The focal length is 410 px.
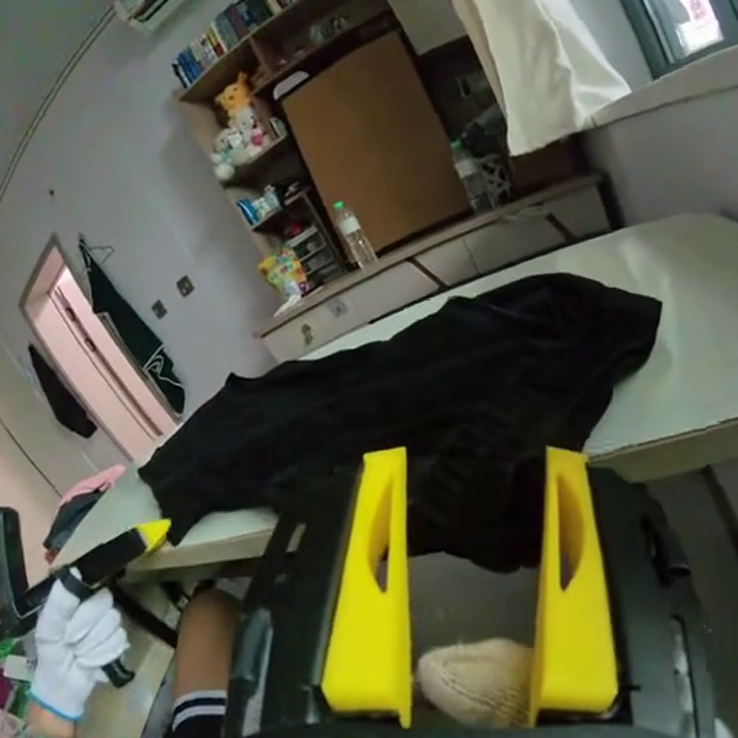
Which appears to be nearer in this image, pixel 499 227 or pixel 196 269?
pixel 499 227

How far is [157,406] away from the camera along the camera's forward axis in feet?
10.925

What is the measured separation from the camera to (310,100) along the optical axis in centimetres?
156.4

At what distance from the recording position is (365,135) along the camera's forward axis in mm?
1548

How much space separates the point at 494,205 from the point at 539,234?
0.733ft

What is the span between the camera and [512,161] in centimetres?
135.8

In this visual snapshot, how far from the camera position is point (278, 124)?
170.8 cm

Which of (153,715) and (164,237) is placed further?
(164,237)

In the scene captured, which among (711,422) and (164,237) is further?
(164,237)

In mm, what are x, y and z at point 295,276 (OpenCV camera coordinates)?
(-356, -438, 1984)

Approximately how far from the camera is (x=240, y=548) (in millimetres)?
371

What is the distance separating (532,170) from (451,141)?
0.329 m

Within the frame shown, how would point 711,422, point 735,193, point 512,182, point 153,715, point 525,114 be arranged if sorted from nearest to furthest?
point 711,422 → point 735,193 → point 153,715 → point 525,114 → point 512,182

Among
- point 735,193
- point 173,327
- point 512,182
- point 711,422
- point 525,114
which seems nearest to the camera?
point 711,422

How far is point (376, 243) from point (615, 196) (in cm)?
93.2

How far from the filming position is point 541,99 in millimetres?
959

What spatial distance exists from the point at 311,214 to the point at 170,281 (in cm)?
118.1

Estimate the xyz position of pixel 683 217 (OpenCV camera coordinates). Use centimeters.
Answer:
(43.4, -25.0, 47.1)

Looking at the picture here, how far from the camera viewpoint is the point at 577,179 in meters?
1.173

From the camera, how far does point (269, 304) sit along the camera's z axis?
243.3 centimetres

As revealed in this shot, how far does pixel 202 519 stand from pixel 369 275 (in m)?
1.226

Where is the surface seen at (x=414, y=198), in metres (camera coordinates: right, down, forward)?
(0.151, -0.675, 1.583)

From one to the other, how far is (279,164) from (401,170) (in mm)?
696
